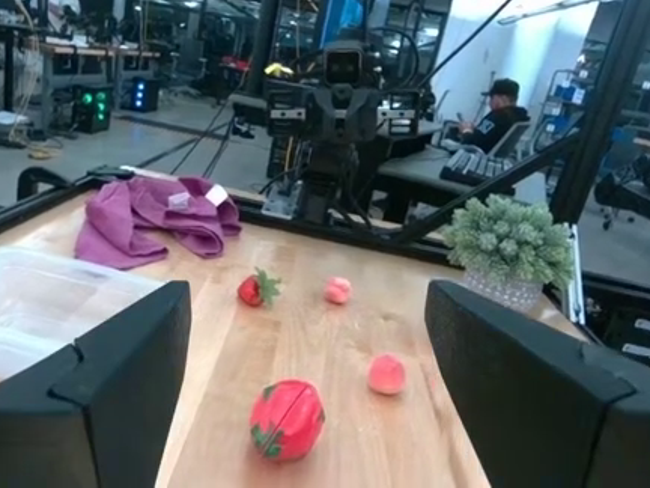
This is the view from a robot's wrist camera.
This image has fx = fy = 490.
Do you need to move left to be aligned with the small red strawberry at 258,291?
Yes
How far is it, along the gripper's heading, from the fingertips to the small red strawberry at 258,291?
Approximately 14.4 in.
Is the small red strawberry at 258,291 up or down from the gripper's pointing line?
Down.
